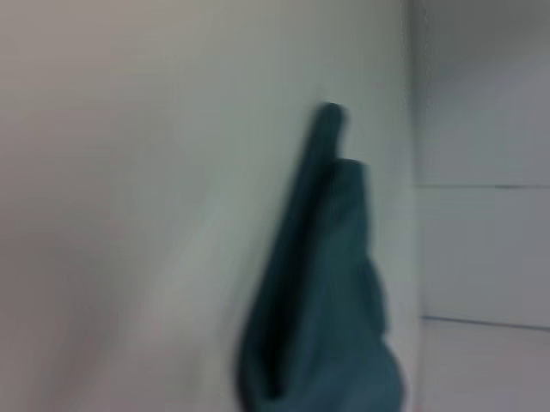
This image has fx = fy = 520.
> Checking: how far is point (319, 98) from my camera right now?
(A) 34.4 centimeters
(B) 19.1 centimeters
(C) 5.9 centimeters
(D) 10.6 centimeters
A
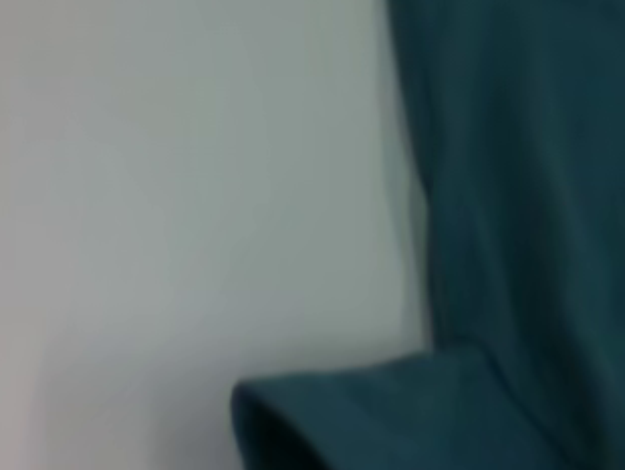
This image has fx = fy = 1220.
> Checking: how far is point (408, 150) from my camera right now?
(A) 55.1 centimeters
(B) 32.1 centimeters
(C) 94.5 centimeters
B
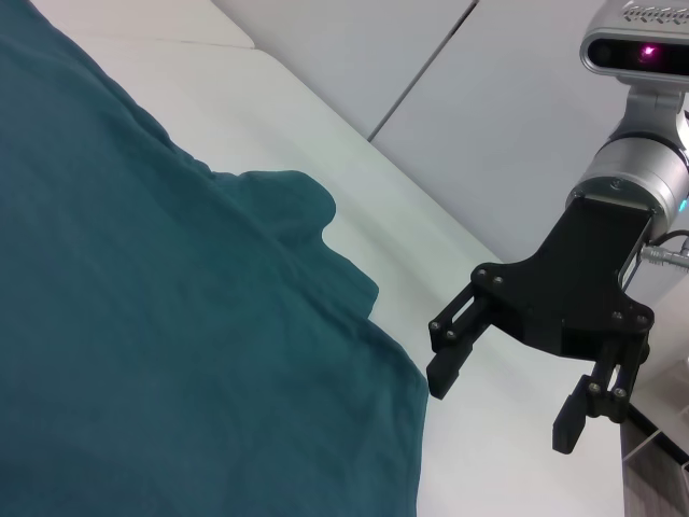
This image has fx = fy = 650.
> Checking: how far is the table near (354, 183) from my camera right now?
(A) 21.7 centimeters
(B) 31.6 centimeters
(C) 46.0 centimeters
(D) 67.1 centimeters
D
